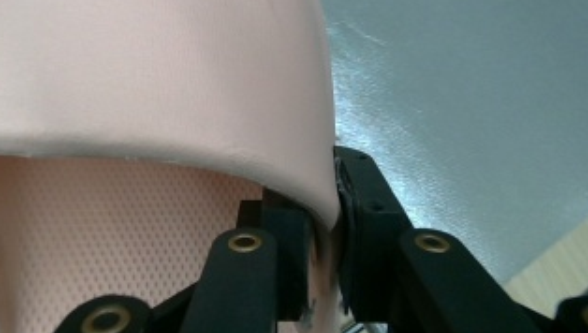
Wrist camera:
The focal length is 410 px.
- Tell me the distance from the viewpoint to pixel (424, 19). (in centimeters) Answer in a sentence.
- From the lens, pixel (424, 19) is about 23.5cm away.
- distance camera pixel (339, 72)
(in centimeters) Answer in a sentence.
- Pixel (339, 72) is at a depth of 21.6cm.
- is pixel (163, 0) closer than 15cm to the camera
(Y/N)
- Y
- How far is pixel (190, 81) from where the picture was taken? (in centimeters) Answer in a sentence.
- Pixel (190, 81) lies at roughly 5.7cm from the camera.
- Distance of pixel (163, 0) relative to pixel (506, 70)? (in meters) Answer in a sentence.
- Taking depth into account, pixel (506, 70) and pixel (163, 0) are 0.227m apart.
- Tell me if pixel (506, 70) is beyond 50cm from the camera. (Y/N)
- N
